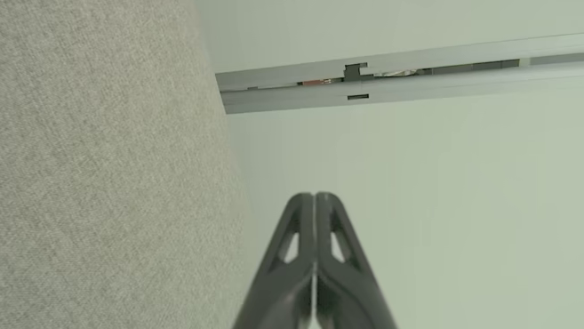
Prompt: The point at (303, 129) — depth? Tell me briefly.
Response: Estimated at 29.6 in.

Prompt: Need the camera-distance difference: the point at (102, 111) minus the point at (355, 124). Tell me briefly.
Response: Looks like -20.2 in.

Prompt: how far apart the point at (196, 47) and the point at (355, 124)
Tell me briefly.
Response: Close to 17.0 in.

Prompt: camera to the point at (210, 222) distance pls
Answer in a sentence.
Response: Its depth is about 13.5 in.

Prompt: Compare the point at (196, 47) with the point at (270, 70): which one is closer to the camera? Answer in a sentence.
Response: The nearer one is the point at (196, 47).

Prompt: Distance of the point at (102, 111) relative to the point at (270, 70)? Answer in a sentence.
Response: They're about 19.5 in apart.

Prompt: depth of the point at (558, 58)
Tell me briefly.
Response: Roughly 26.3 in from the viewpoint.

